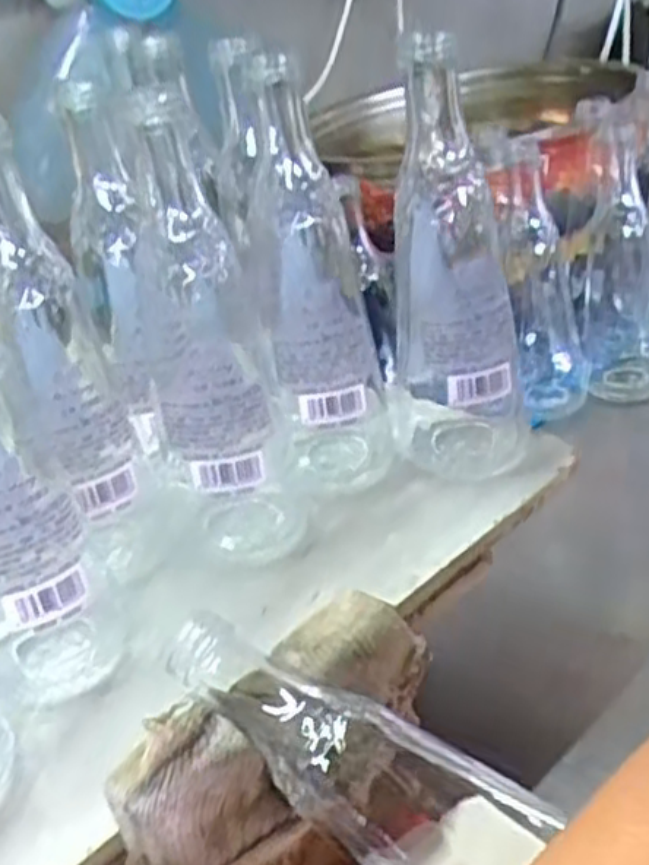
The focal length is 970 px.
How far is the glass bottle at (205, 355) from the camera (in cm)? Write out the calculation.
Endpoints: (133, 93), (259, 564)
Real size ≈ 21.7 cm
Apparent size = √((259 - 133)² + (564 - 93)²) = 488 px
Distance = focal length × real size / apparent size = 970 × 21.7 / 488 = 43.1 cm
